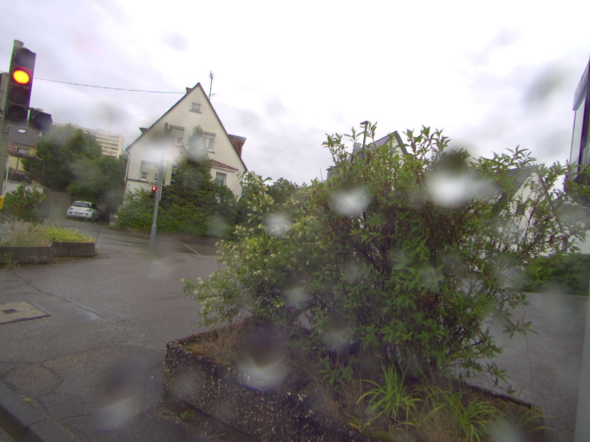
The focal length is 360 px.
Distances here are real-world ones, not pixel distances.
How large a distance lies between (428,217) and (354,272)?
89 centimetres

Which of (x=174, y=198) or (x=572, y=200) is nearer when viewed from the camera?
(x=572, y=200)

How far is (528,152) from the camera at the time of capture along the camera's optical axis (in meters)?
2.40

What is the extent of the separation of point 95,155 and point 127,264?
35712mm

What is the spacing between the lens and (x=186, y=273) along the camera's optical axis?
8324 millimetres

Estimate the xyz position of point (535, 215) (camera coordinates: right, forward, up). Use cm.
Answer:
(145, 214, 3)

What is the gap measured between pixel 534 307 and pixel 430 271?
1.93ft

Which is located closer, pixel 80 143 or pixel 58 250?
pixel 58 250

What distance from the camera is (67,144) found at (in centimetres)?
3761

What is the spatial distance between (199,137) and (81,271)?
64.4ft

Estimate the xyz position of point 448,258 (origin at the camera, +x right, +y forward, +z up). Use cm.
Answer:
(89, 207, -21)

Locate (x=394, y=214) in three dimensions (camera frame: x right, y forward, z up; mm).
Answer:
(628, 2271, 41)

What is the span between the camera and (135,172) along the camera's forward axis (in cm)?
2680

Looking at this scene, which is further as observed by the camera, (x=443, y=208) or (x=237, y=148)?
(x=237, y=148)

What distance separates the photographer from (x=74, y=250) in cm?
850

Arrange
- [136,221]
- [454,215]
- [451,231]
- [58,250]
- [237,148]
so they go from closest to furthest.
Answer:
[454,215]
[451,231]
[58,250]
[136,221]
[237,148]

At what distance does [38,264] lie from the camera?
7.23 m

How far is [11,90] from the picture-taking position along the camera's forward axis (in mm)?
5474

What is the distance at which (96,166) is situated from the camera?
1234 inches

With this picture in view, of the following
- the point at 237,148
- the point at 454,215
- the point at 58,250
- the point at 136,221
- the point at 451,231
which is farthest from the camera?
the point at 237,148

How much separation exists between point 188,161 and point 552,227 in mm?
24975

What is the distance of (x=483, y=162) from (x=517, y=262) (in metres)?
0.73

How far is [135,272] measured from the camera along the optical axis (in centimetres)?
773
